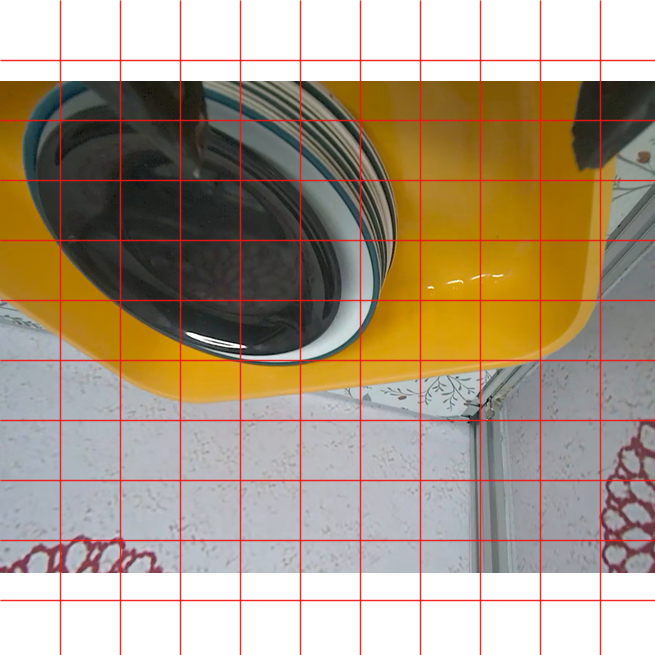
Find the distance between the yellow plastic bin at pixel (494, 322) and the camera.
Approximately 25.3 cm.
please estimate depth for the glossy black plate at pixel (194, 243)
Somewhere near 24.2 cm.
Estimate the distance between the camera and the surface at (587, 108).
Maybe 8.5 cm.
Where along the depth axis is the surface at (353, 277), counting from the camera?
Its depth is about 22.2 cm.
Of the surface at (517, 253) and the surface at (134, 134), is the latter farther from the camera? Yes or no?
No.
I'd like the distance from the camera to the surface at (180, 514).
Its depth is about 41.0 cm.
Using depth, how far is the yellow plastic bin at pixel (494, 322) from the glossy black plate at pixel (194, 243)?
Just about 19.2 cm.
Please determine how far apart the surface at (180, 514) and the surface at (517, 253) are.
Looks like 39.1 cm.
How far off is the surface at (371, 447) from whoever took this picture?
Maybe 46.6 cm.
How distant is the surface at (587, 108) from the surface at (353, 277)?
Around 14.5 cm.
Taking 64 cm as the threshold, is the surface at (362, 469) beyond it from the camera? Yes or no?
No.
